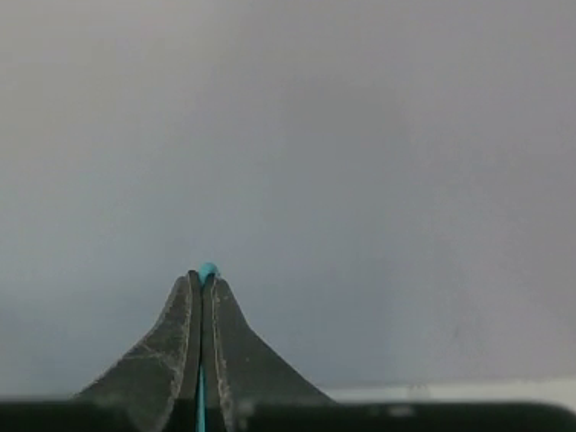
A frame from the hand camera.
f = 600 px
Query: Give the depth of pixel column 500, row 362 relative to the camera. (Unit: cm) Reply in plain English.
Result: Roughly 56.0cm from the viewpoint.
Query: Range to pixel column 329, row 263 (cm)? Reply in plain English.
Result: Looks like 47.8cm.
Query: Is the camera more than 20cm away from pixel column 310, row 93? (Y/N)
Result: Y
